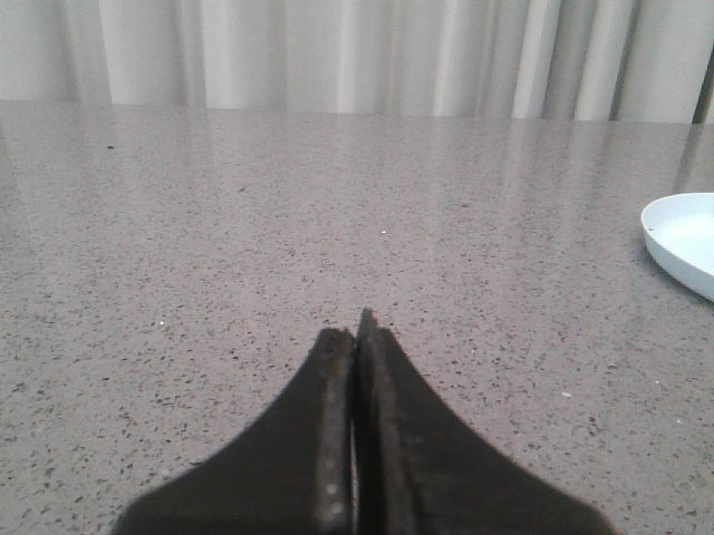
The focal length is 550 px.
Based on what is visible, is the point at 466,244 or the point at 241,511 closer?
the point at 241,511

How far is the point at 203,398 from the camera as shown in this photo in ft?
0.73

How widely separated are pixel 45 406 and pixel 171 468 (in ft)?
0.21

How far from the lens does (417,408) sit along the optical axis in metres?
0.09

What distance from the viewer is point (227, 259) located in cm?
33.6

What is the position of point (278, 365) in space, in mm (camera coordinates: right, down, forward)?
(-36, 55, 244)

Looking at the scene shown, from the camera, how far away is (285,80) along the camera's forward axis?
2.386 ft

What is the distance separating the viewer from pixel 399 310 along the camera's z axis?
0.947ft

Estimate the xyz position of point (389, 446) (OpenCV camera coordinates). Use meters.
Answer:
(0.004, 0.028, 0.075)

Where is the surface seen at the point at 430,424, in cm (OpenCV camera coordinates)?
(1.1, 2.6, 8.0)

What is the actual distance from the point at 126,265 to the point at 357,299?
0.457 feet

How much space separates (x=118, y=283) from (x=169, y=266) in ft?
0.10

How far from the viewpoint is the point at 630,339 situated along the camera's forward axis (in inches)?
10.70

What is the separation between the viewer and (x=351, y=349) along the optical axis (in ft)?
0.37

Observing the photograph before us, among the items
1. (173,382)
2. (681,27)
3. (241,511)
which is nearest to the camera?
(241,511)

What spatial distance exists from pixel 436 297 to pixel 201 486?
0.817 feet

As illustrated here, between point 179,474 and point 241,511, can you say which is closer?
point 241,511

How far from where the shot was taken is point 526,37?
0.70m

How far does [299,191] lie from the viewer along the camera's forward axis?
1.477 feet

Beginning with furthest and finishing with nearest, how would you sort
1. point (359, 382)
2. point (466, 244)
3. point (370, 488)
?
point (466, 244) → point (359, 382) → point (370, 488)

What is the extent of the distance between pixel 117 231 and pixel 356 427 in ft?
1.02

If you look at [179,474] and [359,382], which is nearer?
[359,382]

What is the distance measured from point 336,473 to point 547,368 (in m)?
0.20
